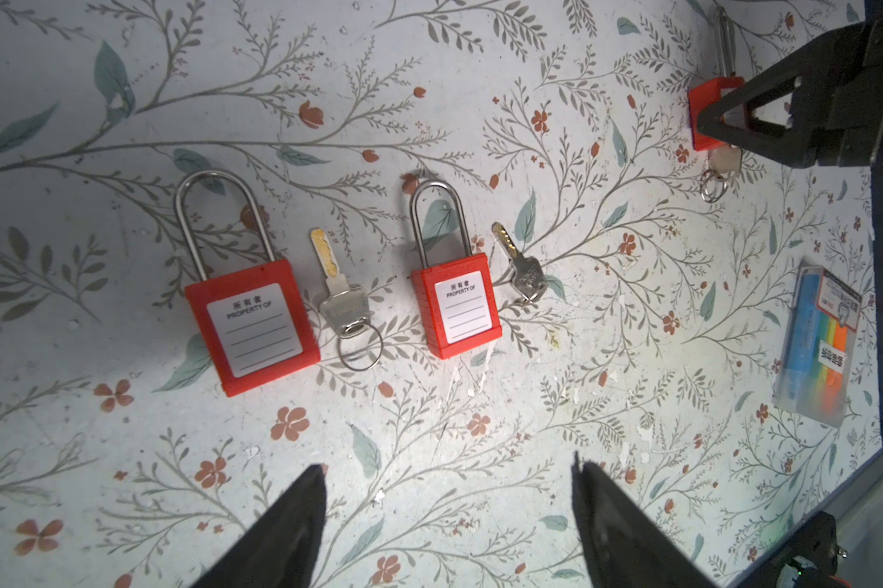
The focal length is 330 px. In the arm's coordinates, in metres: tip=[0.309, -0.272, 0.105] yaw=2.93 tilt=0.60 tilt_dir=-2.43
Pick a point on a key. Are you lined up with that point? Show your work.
Key: pixel (530, 283)
Spot straight below the gripper: (381, 394)
Gap right in the picture ≈ 0.093 m
Gap up in the picture ≈ 0.056 m
Picture right, in the arm's axes = (cos(yaw), sin(yaw)) = (cos(2.93), sin(2.93)) = (-0.978, 0.210)
Picture up, in the arm's axes = (-sin(yaw), cos(yaw)) = (-0.210, -0.978)
Move = gap right · picture right + gap up · picture up = 0.093 · (-0.978, 0.210) + 0.056 · (-0.210, -0.978) = (-0.103, -0.035) m
Goal = tip + move = (0.309, -0.272) + (-0.103, -0.035) = (0.206, -0.307) m
Length of the move = √((-0.103)² + (-0.035)²) = 0.109 m
Lined up (within 0.02 m)? 0.109 ≥ 0.02, so no
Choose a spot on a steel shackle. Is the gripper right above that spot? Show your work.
Steel shackle: pixel (199, 175)
Spot straight below the gripper: (381, 394)
Gap right in the picture ≈ -0.079 m
Gap up in the picture ≈ 0.098 m
Picture right, in the arm's axes = (cos(yaw), sin(yaw)) = (cos(2.93), sin(2.93)) = (-0.978, 0.210)
Picture up, in the arm's axes = (-sin(yaw), cos(yaw)) = (-0.210, -0.978)
Move = gap right · picture right + gap up · picture up = -0.079 · (-0.978, 0.210) + 0.098 · (-0.210, -0.978) = (0.057, -0.112) m
Goal = tip + move = (0.309, -0.272) + (0.057, -0.112) = (0.366, -0.384) m
Length of the move = √(0.057² + (-0.112)²) = 0.126 m
Lined up (within 0.02 m)? 0.126 ≥ 0.02, so no
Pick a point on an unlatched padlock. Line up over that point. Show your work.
Unlatched padlock: pixel (248, 308)
Spot straight below the gripper: (381, 394)
Gap right in the picture ≈ -0.059 m
Gap up in the picture ≈ 0.045 m
Picture right, in the arm's axes = (cos(yaw), sin(yaw)) = (cos(2.93), sin(2.93)) = (-0.978, 0.210)
Picture up, in the arm's axes = (-sin(yaw), cos(yaw)) = (-0.210, -0.978)
Move = gap right · picture right + gap up · picture up = -0.059 · (-0.978, 0.210) + 0.045 · (-0.210, -0.978) = (0.048, -0.056) m
Goal = tip + move = (0.309, -0.272) + (0.048, -0.056) = (0.357, -0.328) m
Length of the move = √(0.048² + (-0.056)²) = 0.074 m
Lined up already (within 0.02 m)? 0.074 ≥ 0.02, so no
